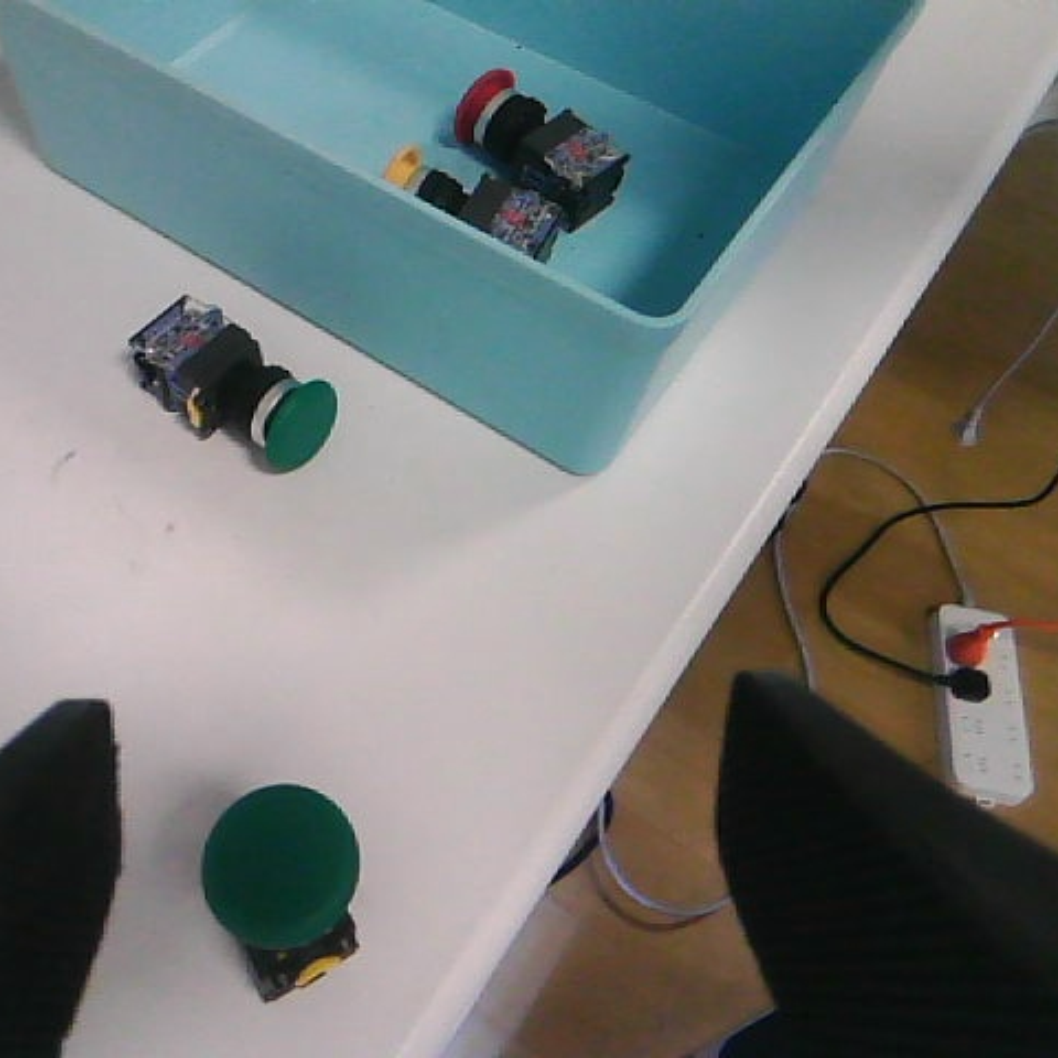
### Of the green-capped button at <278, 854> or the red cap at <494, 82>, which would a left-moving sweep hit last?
the green-capped button

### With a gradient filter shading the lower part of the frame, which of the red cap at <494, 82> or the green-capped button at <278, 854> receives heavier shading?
the green-capped button

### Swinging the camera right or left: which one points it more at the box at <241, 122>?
left

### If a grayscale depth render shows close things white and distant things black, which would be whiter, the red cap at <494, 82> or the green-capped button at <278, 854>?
the green-capped button

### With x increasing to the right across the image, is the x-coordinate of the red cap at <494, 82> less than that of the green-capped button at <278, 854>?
no

